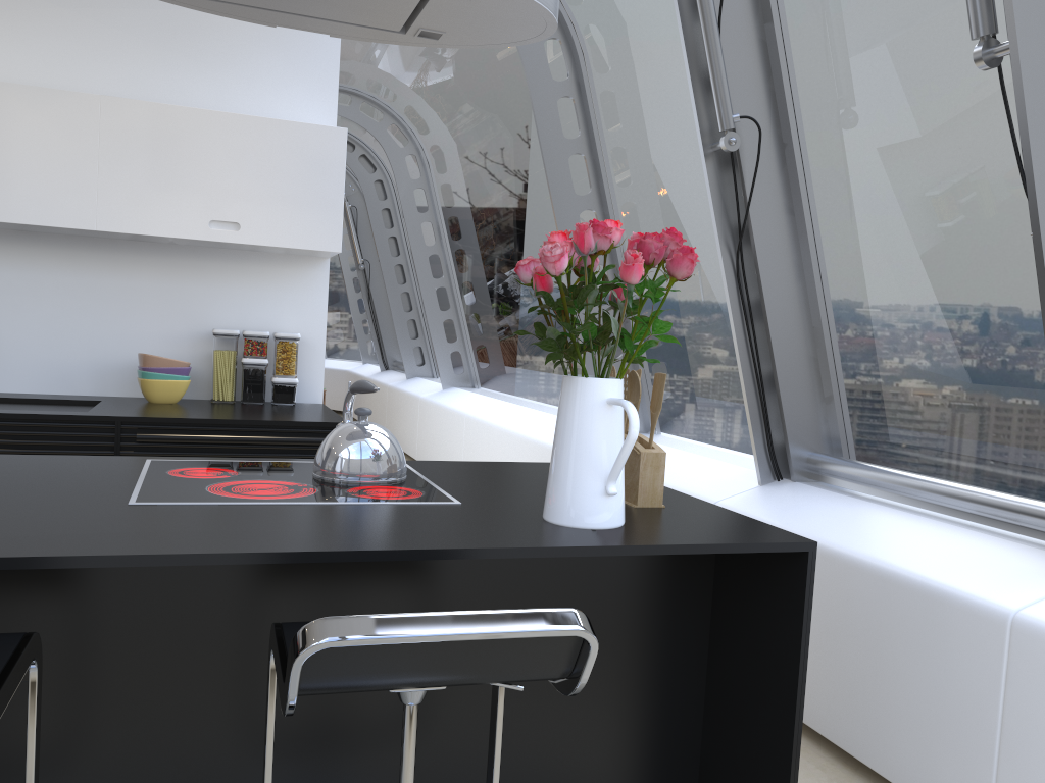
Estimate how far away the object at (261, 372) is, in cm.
392.3
